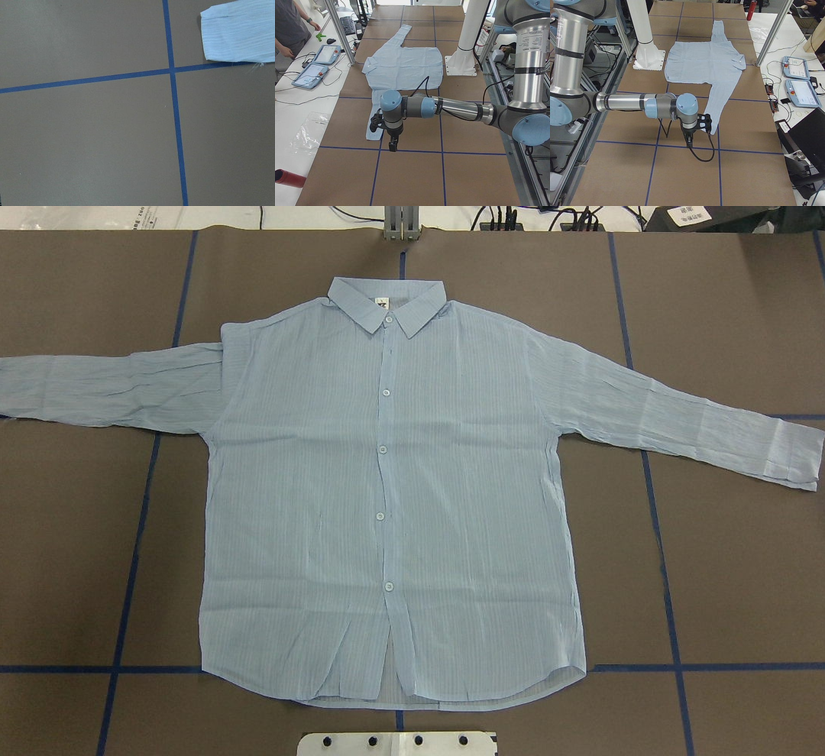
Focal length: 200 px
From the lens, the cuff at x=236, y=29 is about 36.1 cm away.
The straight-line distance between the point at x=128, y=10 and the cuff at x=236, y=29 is 20.3 cm.
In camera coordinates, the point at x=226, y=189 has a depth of 37.4 cm.
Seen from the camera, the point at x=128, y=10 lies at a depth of 38.6 cm.
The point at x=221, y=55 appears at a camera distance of 36.2 cm.
